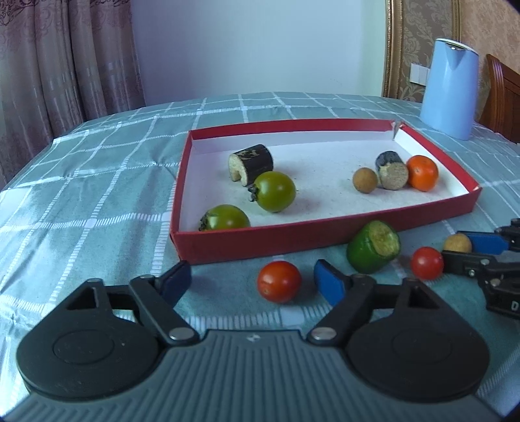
To blur out the blue kettle near x=448, y=109 for privacy, which half of the image should I blur, right or left?
right
Hooking the blue kettle near x=448, y=109 and towing it rightward across the picture would take it which way, toward the centre or away from the centre?
away from the centre
If a level laser beam moves downward across the image from its top, which of the small red tomato near x=279, y=281 or the blue kettle near x=448, y=109 does it cross first?
the blue kettle
If the small red tomato near x=279, y=281 and the cut green fruit near x=376, y=245 traded places, would the small red tomato near x=279, y=281 end up to the right or left of the cut green fruit near x=376, y=245?
right
Which of the small red tomato near x=279, y=281 or the cut green fruit near x=376, y=245 would a right-to-left scan of the image pass over first?
the cut green fruit
With one ping from a sonar on the camera, would it pick up the echo off the small red tomato near x=279, y=281 before the one off the blue kettle near x=448, y=109?
yes
